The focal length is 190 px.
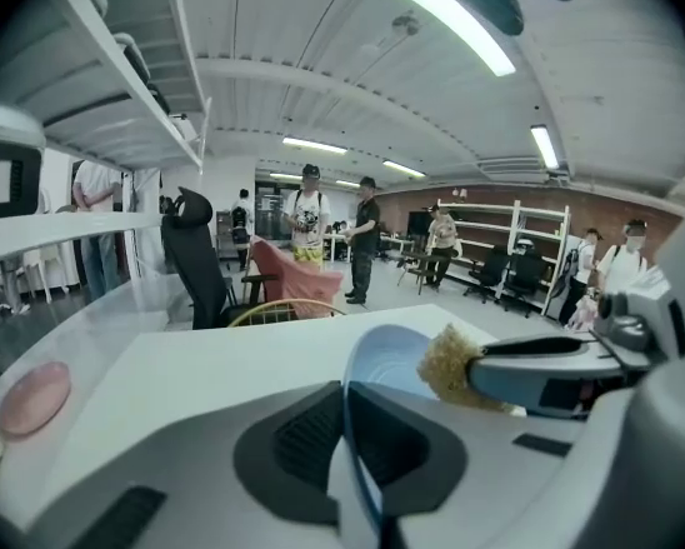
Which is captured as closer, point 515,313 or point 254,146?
point 515,313

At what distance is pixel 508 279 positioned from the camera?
2901 millimetres

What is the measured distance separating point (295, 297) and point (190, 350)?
3.751 ft

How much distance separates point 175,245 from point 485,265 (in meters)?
4.437

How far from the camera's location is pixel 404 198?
547.1cm

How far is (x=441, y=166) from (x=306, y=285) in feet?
15.427

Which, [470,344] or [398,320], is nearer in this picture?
[470,344]

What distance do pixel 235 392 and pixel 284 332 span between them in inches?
6.47

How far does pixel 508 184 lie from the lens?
10.938 ft

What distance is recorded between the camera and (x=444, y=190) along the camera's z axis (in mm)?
4577

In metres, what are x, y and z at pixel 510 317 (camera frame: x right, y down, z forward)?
(2.778, 0.652, 2.443)

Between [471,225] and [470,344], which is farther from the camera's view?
[471,225]

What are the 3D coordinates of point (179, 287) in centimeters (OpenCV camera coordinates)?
(-97.1, 5.7, 92.2)

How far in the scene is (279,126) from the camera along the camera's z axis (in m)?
3.036

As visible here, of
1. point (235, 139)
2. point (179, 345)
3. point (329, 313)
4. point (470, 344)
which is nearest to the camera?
point (470, 344)

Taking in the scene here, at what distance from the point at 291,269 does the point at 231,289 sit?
0.933m

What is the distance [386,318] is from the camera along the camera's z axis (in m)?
0.462

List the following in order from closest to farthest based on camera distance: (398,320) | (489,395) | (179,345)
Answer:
(489,395) → (179,345) → (398,320)

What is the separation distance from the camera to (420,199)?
200.20 inches

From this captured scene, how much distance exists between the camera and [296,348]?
0.327m

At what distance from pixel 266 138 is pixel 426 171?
13.270ft

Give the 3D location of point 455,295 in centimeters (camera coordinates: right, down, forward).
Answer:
(214.6, 37.8, 324.1)

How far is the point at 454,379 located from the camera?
11.7 centimetres
